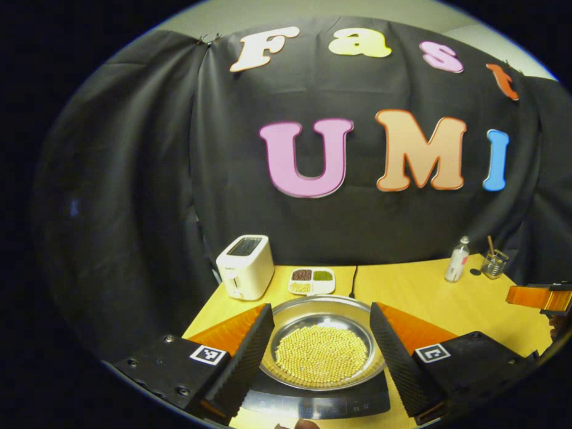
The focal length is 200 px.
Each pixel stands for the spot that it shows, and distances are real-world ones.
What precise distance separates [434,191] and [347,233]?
0.361m

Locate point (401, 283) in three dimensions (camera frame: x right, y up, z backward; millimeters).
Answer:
(387, -273, -554)

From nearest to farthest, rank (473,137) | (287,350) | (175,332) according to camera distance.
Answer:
(287,350) → (473,137) → (175,332)

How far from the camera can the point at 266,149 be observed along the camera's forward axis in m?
0.644

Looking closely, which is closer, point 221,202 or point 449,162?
point 449,162

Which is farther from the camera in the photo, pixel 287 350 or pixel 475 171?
pixel 475 171

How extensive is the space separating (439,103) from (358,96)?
28.7 cm

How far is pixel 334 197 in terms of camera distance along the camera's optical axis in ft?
2.088

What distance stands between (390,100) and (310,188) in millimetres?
437

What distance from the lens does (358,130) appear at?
53.4 centimetres

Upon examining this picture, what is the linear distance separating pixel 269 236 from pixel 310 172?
31.5 centimetres

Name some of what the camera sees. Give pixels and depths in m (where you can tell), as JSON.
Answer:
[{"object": "white toaster", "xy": [245, 266], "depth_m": 0.524}, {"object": "steel pot", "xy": [320, 310], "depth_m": 0.402}, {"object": "black induction cooktop", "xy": [320, 401]}]

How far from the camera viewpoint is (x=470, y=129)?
0.392 meters

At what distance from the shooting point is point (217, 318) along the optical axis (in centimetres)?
47.9

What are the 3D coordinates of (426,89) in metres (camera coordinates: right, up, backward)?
(0.435, 0.490, -0.399)

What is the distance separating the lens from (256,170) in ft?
2.230

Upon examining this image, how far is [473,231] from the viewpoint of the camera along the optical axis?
520mm

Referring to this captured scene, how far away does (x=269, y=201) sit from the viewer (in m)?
0.705
